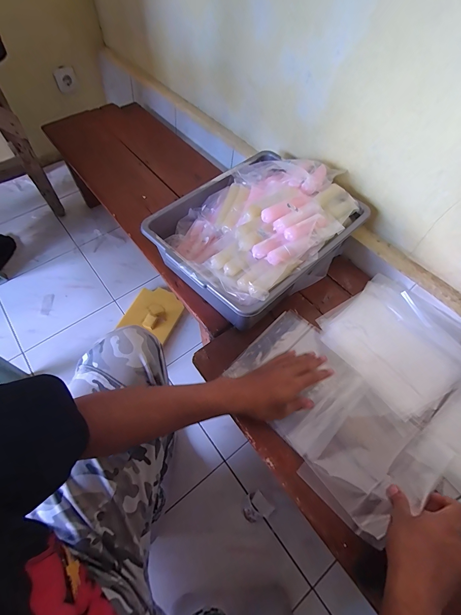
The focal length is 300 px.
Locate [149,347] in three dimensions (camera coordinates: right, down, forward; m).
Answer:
(-0.132, 0.065, 0.486)

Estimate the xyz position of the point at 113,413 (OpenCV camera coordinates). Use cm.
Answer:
(-15.6, 14.1, 39.7)

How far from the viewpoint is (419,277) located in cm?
62.0

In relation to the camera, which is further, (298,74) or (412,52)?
(298,74)

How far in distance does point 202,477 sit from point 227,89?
41.59 inches

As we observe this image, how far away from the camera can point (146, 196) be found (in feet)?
2.681

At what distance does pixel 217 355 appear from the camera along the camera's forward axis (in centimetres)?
58.4

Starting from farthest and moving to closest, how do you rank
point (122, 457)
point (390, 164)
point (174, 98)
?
point (174, 98) → point (390, 164) → point (122, 457)

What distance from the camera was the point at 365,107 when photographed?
567 mm

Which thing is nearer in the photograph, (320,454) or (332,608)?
(320,454)

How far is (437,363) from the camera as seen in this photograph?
0.554 metres

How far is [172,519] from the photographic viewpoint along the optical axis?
0.685 m

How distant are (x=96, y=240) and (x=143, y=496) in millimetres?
943

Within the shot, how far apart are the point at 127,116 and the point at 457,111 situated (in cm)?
99.4

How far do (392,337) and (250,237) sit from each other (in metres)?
0.341

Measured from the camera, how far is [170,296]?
970 millimetres

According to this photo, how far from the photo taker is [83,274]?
1049 millimetres

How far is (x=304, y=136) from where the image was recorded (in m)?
0.710

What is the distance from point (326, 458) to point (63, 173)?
148.9cm

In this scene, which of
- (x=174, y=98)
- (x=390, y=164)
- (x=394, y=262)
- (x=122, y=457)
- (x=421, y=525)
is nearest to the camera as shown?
(x=421, y=525)

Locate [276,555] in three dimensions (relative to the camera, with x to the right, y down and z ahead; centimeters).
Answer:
(10.1, 54.5, 65.4)

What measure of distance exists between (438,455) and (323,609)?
415 millimetres
